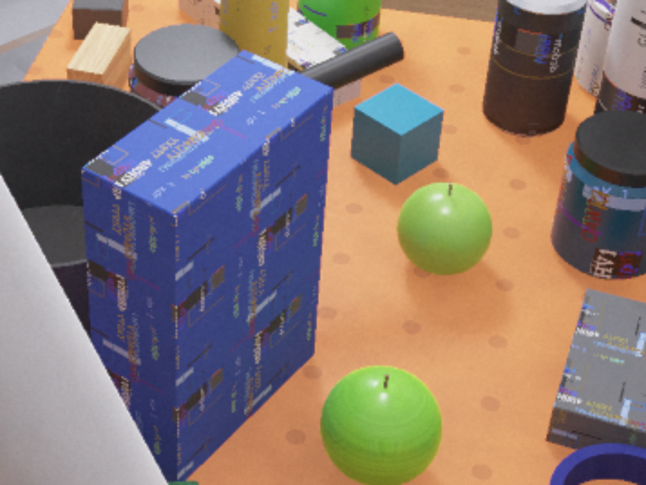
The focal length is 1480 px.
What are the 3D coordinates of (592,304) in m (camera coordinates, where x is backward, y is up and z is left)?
(-1.005, -0.041, -0.177)

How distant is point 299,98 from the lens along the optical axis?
84.6 cm

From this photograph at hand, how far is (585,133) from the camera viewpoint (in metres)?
1.038

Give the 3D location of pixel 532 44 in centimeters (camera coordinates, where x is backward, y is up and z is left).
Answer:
(-113.6, 15.0, -15.8)

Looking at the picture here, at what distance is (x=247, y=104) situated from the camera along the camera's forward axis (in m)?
0.840

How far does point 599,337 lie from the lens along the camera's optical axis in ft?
3.222

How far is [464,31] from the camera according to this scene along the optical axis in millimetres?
1311

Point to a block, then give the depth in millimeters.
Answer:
(98, 6), 1253 millimeters

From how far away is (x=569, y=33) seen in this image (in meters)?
1.135

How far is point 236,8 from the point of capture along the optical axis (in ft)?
3.610

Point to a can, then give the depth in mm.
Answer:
(534,51), 1140 mm

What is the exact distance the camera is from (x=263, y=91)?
850 millimetres
